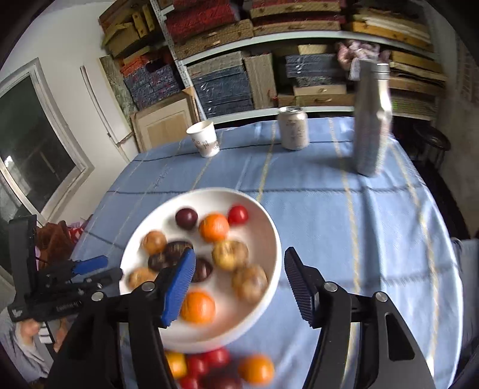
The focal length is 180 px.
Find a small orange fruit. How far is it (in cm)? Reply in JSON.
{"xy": [213, 227], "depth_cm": 25.0}
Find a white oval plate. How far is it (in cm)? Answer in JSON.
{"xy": [236, 316], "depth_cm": 18.0}
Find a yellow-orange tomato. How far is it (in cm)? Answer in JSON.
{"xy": [198, 308], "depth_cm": 17.3}
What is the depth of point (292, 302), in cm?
19.2
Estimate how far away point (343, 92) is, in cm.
88.9
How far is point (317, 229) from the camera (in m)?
0.25
